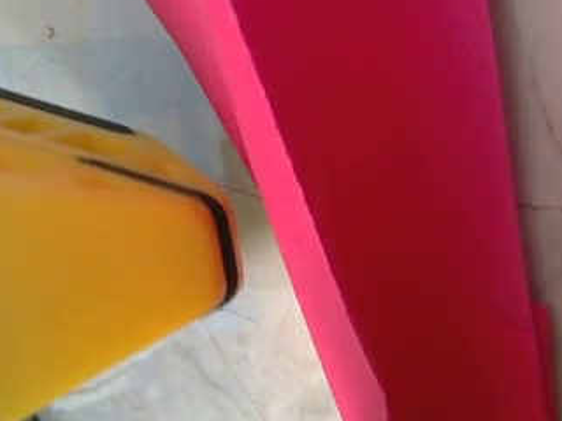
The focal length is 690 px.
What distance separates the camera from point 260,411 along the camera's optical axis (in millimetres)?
147

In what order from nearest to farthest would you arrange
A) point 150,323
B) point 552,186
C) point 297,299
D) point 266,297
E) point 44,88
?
1. point 552,186
2. point 150,323
3. point 297,299
4. point 266,297
5. point 44,88

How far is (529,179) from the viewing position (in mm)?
70

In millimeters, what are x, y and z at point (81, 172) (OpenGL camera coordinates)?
(-26, 5, -96)

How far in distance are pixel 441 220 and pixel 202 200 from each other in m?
0.035

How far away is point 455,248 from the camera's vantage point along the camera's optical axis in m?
0.075

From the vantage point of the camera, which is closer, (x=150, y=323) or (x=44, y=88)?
(x=150, y=323)

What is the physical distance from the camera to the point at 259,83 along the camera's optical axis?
0.259 feet

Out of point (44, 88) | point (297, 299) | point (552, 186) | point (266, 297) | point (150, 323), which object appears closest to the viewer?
point (552, 186)

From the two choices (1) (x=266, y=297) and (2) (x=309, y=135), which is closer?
(2) (x=309, y=135)

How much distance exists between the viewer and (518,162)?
0.071 metres

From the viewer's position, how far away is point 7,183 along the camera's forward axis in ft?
0.283

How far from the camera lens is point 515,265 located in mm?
72

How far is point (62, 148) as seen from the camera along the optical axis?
106 millimetres

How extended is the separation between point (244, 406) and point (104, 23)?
96 millimetres

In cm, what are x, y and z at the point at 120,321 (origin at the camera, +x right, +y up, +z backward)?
(-2.0, -1.4, -8.9)

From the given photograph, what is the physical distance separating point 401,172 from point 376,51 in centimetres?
1.3

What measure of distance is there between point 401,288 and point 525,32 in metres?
0.031

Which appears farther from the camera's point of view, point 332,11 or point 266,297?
point 266,297

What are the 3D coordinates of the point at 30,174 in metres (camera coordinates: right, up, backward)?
(-0.031, 0.004, -0.092)

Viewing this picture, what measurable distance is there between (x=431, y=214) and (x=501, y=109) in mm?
14

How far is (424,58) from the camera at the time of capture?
0.072 meters
